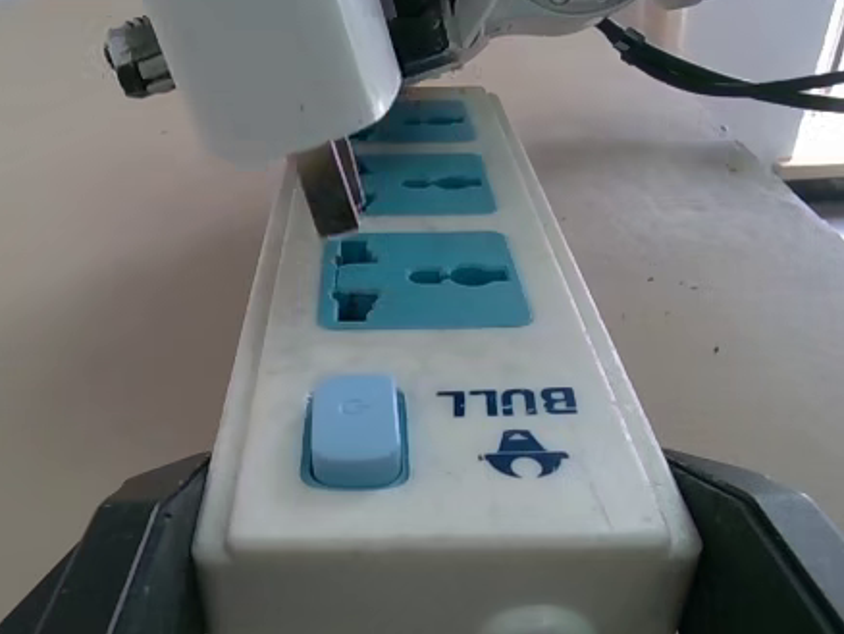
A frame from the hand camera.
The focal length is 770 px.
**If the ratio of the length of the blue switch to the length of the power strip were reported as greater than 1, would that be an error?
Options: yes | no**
yes

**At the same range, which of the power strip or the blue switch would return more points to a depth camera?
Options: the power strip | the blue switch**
the power strip

